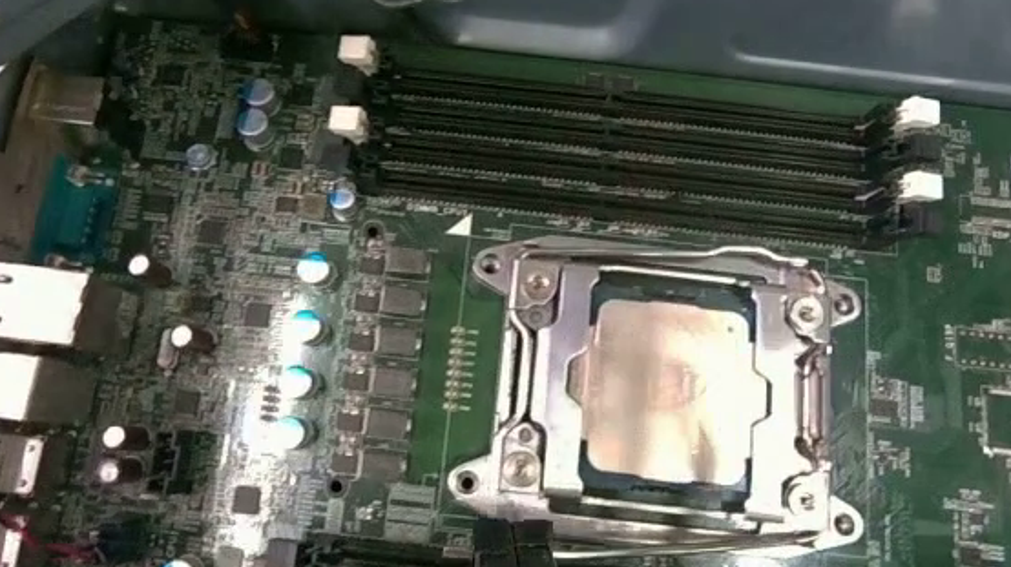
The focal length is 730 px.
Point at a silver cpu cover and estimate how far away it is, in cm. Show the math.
Position in the image: (665, 392)
Endpoints: (653, 542), (668, 251)
Size in pixels = √((668 - 653)² + (542 - 251)²) = 291 px
Actual size ≈ 7.3 cm
Depth = focal length · actual size / size in pixels = 730 · 7.3 / 291 = 18.3 cm
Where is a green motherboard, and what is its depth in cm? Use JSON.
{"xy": [944, 365], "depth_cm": 18.8}
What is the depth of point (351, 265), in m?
0.191
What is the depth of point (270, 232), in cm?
19.3
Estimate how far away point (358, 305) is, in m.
0.187
